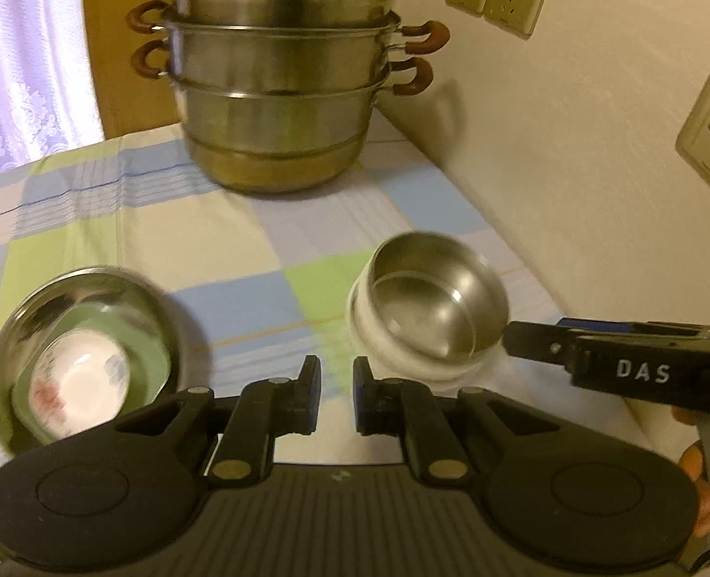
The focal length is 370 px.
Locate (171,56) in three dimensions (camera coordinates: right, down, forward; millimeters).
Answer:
(-205, -260, 315)

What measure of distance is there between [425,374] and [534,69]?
376mm

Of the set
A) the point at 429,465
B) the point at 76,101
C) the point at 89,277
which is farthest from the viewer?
the point at 76,101

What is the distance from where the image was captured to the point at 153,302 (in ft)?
0.966

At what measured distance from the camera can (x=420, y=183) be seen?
518mm

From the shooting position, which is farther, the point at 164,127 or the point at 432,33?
the point at 164,127

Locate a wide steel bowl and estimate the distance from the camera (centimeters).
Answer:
[38, 310], 26.1 centimeters

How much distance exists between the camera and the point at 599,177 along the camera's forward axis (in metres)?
0.326

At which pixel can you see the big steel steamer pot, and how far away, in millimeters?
[281, 95], 331 millimeters

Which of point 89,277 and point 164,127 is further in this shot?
point 164,127

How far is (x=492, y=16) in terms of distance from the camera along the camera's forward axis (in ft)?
1.176

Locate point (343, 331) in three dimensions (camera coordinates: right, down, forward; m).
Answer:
(-0.011, 0.041, 0.349)

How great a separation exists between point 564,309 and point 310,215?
0.343 m

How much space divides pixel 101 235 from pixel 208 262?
152mm

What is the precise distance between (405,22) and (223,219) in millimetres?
457

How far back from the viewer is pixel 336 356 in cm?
33.2

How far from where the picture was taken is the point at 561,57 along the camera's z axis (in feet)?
1.012

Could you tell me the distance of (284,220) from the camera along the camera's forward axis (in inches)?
16.82

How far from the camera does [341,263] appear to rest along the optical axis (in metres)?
0.401

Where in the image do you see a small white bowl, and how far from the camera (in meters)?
(81, 389), 0.253 meters
